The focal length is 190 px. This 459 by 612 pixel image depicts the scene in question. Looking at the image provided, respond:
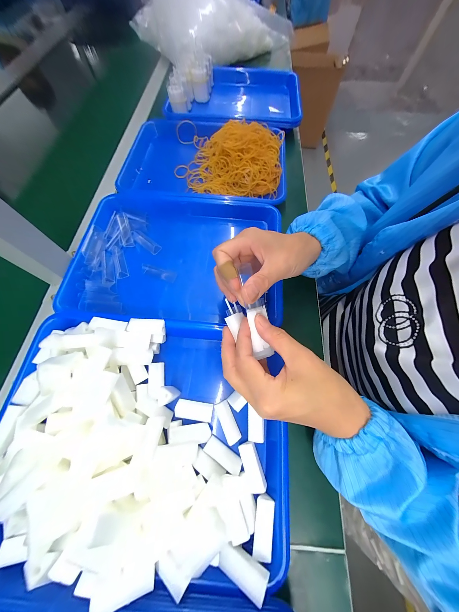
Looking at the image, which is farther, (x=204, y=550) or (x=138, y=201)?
(x=138, y=201)

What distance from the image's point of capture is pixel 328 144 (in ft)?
5.685

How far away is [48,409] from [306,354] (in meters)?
0.267

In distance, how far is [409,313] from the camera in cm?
17.9

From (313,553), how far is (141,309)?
34.9 centimetres

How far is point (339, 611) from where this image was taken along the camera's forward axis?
7.77 inches

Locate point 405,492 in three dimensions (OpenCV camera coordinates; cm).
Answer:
(12.6, 13.3, 13.9)

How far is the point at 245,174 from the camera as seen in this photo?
0.385 metres

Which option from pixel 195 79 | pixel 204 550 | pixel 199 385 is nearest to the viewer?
pixel 204 550

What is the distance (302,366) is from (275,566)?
0.190 metres

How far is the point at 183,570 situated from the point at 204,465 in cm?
7.1

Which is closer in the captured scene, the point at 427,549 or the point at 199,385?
the point at 427,549

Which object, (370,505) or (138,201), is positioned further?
(138,201)

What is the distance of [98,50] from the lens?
3.577 ft

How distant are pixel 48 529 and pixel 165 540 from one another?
96 millimetres

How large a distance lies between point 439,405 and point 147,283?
0.355 meters

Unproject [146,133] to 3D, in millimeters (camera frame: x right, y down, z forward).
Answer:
(-195, -406, 456)

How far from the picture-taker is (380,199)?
0.267 meters

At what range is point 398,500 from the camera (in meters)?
0.139

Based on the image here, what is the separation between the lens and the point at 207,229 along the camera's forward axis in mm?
367

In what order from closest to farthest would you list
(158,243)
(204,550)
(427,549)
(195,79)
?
(427,549) → (204,550) → (158,243) → (195,79)

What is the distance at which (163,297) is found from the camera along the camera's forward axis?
1.002ft

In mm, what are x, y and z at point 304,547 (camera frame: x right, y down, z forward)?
(79, 257, 206)
